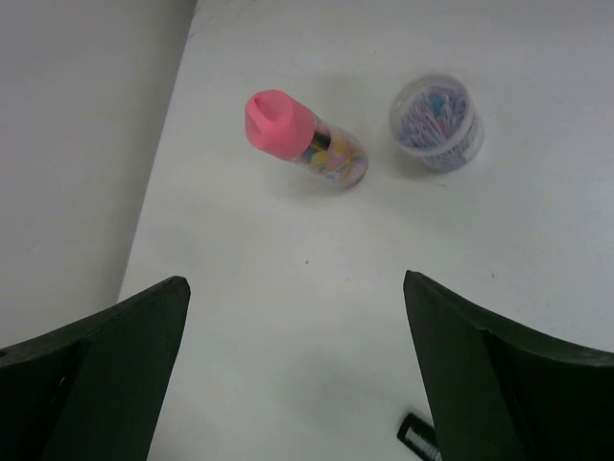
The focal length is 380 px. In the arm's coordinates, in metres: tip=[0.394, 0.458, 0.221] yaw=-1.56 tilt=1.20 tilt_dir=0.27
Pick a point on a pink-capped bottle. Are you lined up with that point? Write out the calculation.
Pink-capped bottle: pixel (282, 127)
Where the gripper would land if lowered vertically: (431, 304)
Gap right in the image ≈ -0.051 m
Gap up in the image ≈ 0.110 m
Image right, in the arm's axes = (cos(yaw), sin(yaw)) = (cos(-1.56), sin(-1.56)) = (0.011, -1.000)
Image up, in the arm's axes = (-sin(yaw), cos(yaw)) = (1.000, 0.011)
Move = gap right × image right + gap up × image up = -0.051 × (0.011, -1.000) + 0.110 × (1.000, 0.011) = (0.109, 0.052) m
Goal = tip + move = (0.394, 0.458) + (0.109, 0.052) = (0.503, 0.510) m
Distance to move = √(0.109² + 0.052²) = 0.121 m
Lined up (within 0.02 m)? 0.121 ≥ 0.02, so no
